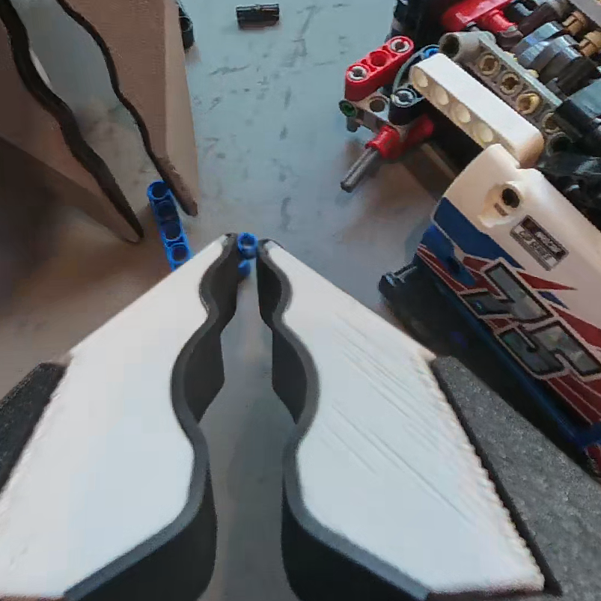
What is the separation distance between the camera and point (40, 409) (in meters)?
0.083

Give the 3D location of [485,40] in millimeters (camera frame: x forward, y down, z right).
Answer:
(166, -69, 48)

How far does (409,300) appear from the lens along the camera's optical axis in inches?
6.72

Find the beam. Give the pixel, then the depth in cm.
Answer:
[168, 229], 18.8 cm

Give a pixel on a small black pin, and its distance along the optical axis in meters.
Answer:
(257, 13), 0.220 meters

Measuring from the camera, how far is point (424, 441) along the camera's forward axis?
8.3 cm

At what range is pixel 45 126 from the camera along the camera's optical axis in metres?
0.158

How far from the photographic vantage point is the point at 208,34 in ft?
0.736

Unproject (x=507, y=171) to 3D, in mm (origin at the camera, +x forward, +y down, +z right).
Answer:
(140, -29, 45)

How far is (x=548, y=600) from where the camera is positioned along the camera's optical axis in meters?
0.065

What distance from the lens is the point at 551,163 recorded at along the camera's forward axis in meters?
0.140

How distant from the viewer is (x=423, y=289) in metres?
0.173

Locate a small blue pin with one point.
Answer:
(247, 255)
